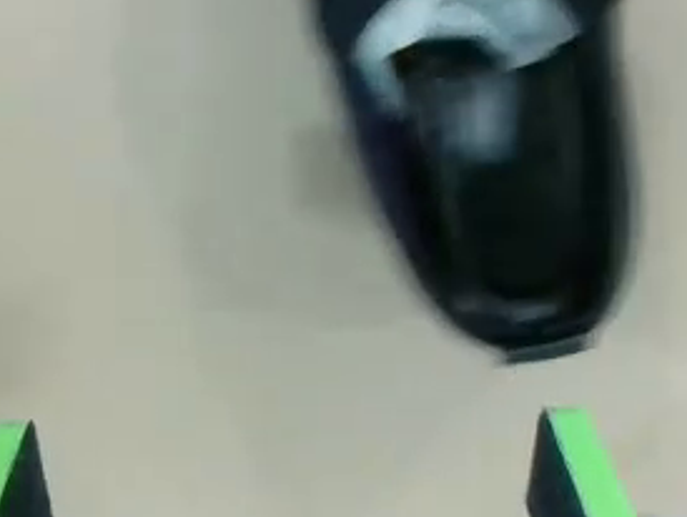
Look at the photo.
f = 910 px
Input: The surface at [510, 96] is it farther from camera than the surface at [550, 515]? Answer yes or no.
Output: Yes
Input: How far from the camera would you say the surface at [585, 121] is?
Output: About 23.2 centimetres.
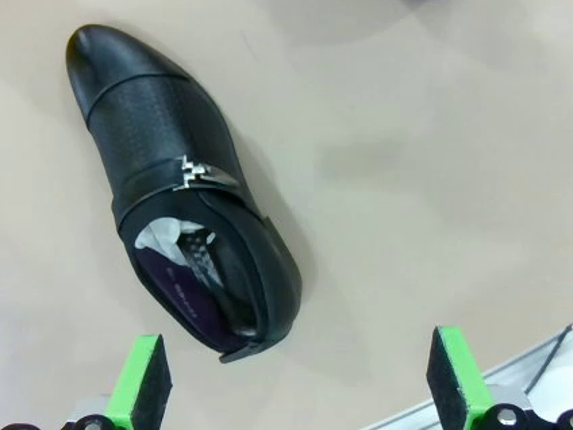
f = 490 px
Input: The surface at [353, 307] is it farther from camera than the surface at [197, 265]? Answer yes or no.
Output: Yes
Input: How far from the camera would you say the surface at [280, 317] is?
Output: About 31.9 centimetres.
